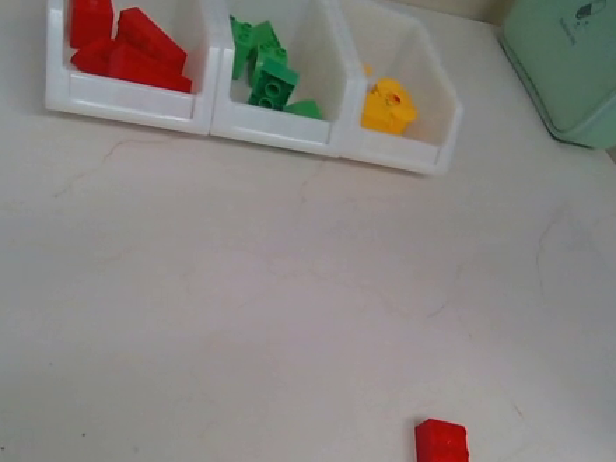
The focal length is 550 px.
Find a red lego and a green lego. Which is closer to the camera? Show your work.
Red lego: at (443, 454), depth ≈ 38.0 cm
Green lego: at (277, 80), depth ≈ 47.1 cm
Depths: 38.0 < 47.1
Closer: red lego
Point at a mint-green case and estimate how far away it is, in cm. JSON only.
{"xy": [605, 45], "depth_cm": 67.9}
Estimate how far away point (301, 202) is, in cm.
47.7
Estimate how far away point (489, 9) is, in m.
0.860
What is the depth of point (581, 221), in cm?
66.2
